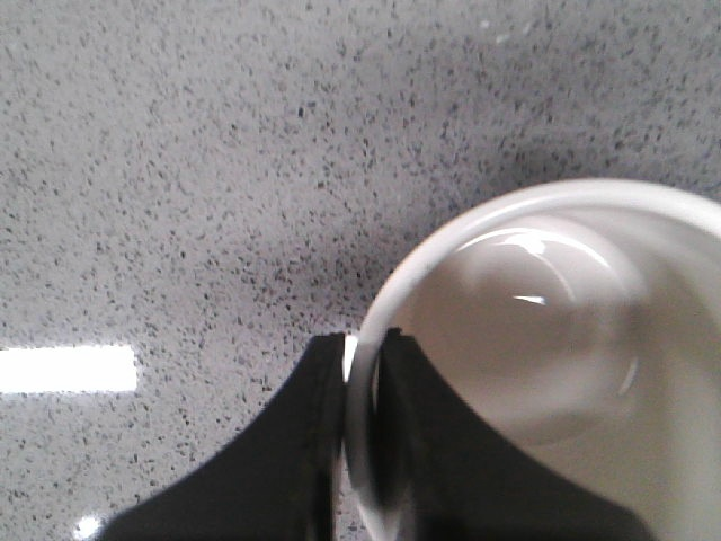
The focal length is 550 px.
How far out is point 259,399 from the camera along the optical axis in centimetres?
21.7

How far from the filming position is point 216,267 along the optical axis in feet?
0.721

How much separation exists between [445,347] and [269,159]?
0.097 m

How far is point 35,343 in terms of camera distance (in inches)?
9.43

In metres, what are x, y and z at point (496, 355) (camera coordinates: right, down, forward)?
(0.046, 0.037, 0.188)

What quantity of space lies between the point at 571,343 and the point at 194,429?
14.8 centimetres

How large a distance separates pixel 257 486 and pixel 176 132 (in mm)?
185

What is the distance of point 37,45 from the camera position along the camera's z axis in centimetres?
23.7

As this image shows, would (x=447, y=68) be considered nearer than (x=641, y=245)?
No

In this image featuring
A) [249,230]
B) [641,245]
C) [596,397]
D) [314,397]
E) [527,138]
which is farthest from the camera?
[249,230]

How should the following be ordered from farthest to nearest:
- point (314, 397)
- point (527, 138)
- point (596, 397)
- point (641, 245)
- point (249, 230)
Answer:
point (249, 230), point (527, 138), point (596, 397), point (641, 245), point (314, 397)

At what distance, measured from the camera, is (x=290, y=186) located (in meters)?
0.212

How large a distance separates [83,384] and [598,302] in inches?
8.05

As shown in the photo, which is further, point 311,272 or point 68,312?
point 68,312

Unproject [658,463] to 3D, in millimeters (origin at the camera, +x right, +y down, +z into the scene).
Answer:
(78, 57, 146)

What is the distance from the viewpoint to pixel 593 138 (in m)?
0.188

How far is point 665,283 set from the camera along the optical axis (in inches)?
5.80

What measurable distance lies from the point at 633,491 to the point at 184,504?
0.130 metres

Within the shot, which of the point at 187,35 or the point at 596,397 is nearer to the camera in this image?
the point at 596,397

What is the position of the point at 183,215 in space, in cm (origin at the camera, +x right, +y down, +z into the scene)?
(-7.2, -1.2, 22.3)

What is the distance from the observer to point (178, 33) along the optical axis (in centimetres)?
22.2

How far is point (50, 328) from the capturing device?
23.8 cm

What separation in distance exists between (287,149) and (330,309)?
0.208 feet
